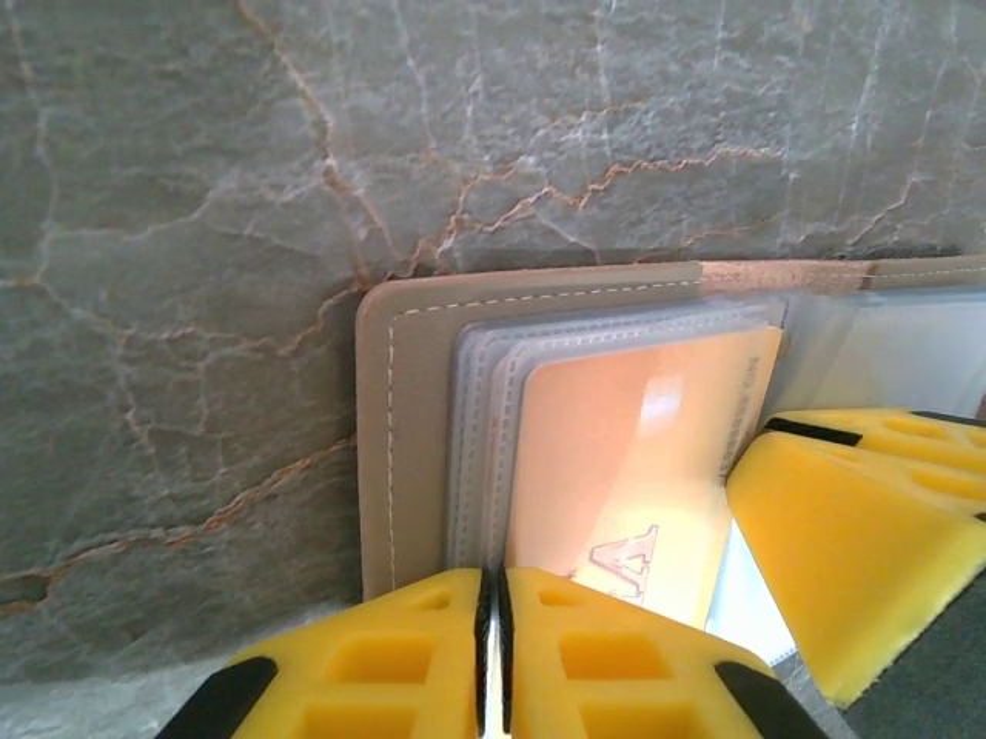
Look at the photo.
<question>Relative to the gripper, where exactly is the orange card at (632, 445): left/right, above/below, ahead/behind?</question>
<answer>Right by 0.022 m; up by 0.019 m; forward by 0.013 m.</answer>
